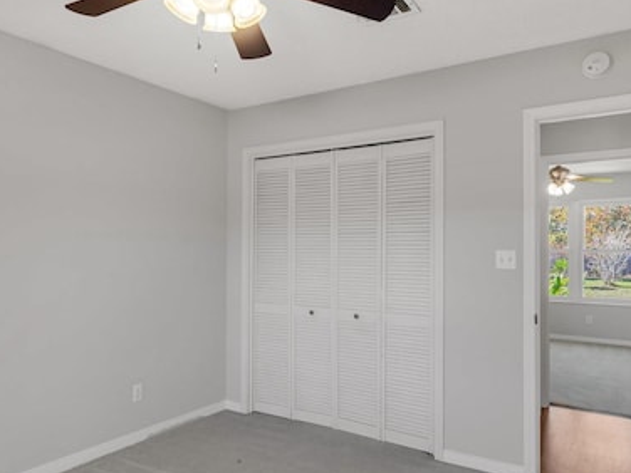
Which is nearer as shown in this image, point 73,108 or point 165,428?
point 73,108

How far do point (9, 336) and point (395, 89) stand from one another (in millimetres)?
2710

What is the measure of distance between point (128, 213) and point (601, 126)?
145 inches

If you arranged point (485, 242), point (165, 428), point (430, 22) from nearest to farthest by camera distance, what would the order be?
point (430, 22), point (485, 242), point (165, 428)

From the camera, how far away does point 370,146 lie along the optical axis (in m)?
3.57

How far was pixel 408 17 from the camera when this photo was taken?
2.54 metres

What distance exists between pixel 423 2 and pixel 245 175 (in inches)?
82.6

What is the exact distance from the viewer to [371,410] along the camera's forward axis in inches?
140

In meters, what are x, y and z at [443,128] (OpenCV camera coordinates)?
(0.80, -0.67, 3.22)

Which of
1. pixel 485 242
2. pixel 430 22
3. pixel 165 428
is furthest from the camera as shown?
pixel 165 428

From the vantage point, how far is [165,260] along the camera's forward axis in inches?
143

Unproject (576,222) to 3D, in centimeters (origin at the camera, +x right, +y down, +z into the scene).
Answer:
(376, -20, 747)

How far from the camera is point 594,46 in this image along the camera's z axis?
2767 mm

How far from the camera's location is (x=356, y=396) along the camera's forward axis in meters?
3.62

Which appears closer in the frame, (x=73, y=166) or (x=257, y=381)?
(x=73, y=166)

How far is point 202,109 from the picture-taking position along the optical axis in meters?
3.98

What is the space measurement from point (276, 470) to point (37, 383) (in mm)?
1426

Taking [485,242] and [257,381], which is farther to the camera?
[257,381]

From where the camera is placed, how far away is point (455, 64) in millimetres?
3173

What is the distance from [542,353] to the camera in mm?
4125

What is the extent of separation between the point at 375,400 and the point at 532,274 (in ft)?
4.49

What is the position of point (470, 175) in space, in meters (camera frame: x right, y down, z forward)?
(0.93, -0.37, 3.12)

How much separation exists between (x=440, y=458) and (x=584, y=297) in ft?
16.7
